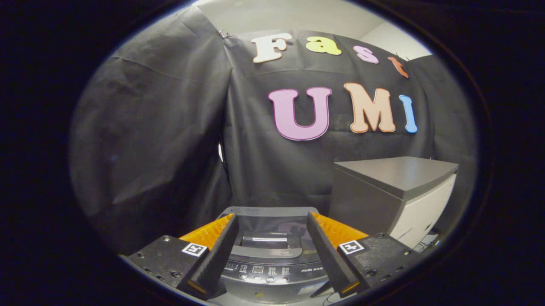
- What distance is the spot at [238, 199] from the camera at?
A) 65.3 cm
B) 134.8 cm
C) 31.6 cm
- A)
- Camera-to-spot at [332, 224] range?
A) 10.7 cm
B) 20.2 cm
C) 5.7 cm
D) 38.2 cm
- A)
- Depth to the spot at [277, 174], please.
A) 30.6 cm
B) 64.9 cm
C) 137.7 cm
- B)
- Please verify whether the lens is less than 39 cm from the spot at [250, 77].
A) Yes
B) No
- B)
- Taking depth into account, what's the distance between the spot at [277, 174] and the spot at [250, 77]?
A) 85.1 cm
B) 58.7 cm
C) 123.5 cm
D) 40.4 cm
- B)
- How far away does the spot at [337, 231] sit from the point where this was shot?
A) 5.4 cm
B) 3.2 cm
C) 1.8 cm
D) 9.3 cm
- D)
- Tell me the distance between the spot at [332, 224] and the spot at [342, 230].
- 1.4 cm
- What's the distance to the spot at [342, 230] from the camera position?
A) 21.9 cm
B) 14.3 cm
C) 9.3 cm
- C)
